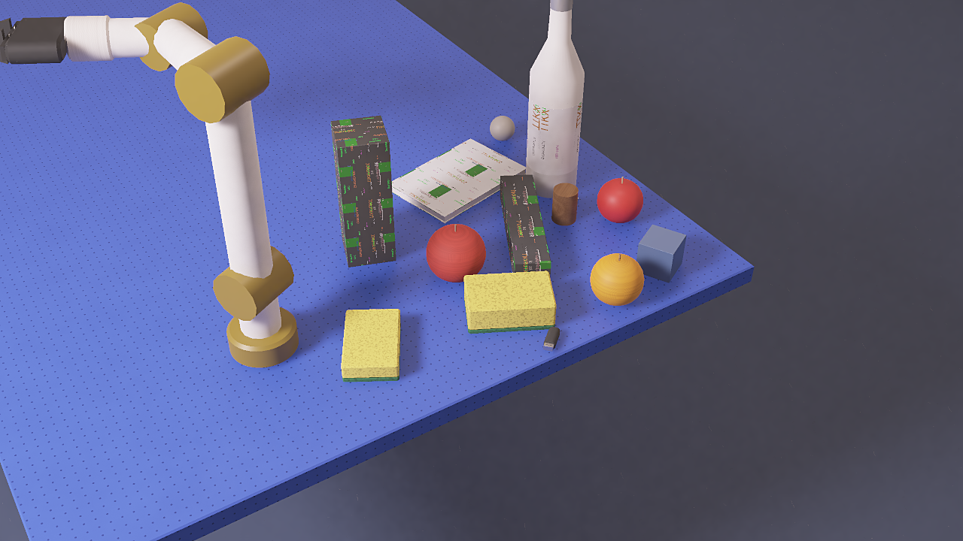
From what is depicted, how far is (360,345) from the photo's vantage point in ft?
4.106

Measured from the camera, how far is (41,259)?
4.650 feet

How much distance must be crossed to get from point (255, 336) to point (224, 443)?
141 millimetres

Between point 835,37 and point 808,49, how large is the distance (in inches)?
5.29

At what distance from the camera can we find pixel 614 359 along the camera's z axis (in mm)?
2207

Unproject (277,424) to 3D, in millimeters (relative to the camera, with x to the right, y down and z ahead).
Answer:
(-231, 176, 1186)

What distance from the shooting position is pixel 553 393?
83.79 inches

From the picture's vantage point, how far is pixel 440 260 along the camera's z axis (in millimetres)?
1343

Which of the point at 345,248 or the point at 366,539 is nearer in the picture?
the point at 345,248

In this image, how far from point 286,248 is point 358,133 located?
0.222 meters

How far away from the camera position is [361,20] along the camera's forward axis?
1.994m

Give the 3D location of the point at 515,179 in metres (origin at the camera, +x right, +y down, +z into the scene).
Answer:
(0.050, -0.132, 1.512)

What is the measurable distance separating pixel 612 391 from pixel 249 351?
1061 mm

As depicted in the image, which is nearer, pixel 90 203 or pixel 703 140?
pixel 90 203

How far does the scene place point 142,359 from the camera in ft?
4.158

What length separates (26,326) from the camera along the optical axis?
4.305 feet

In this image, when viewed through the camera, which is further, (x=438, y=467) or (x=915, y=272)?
(x=915, y=272)
